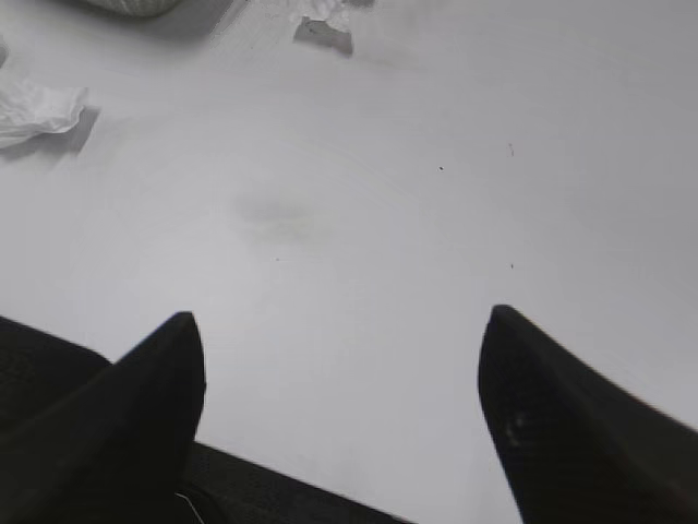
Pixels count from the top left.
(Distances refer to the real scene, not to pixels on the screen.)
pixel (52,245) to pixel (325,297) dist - 158 millimeters
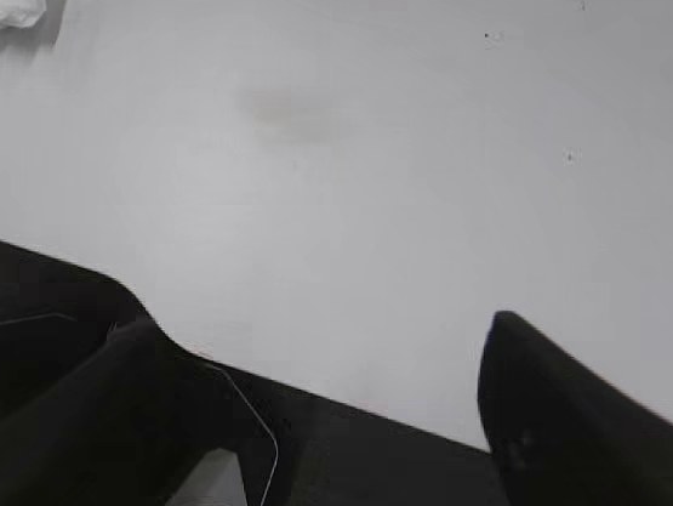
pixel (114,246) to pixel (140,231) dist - 15 millimeters
